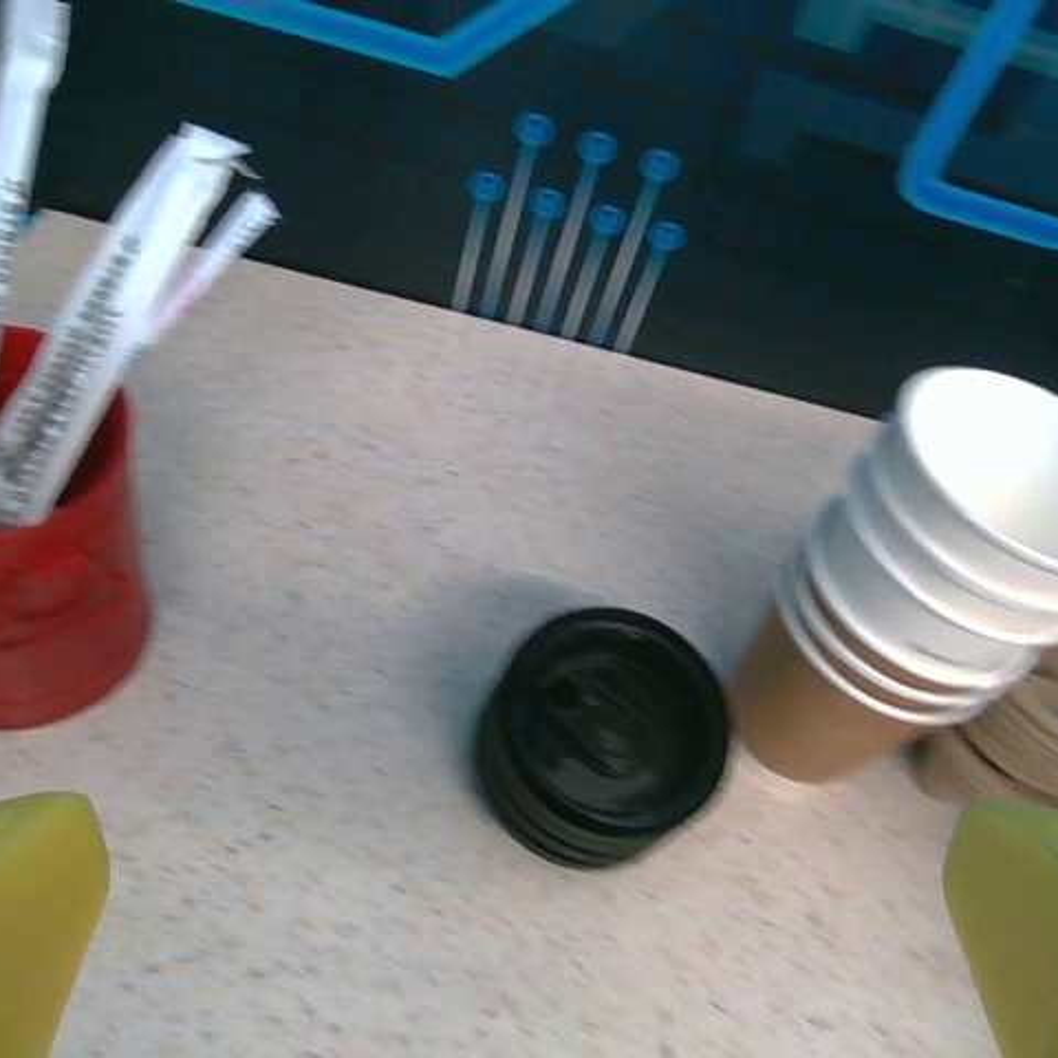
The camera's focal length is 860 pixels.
### If the arms must not cross, with one working from the image's left and the other from its right, which object goes to the right arm, the red cup or the black lid?
Options: the black lid | the red cup
the black lid

### Would cropping away the left half of the photo leave the red cup in it?
Options: no | yes
no

